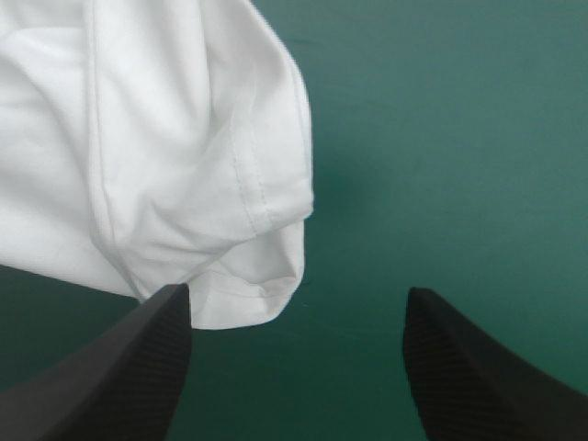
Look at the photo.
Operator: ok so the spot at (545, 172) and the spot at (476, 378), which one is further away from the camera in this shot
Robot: the spot at (545, 172)
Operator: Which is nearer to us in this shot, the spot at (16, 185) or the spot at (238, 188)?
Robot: the spot at (238, 188)
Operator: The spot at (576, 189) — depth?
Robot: roughly 197 millimetres
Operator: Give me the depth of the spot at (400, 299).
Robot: roughly 205 millimetres
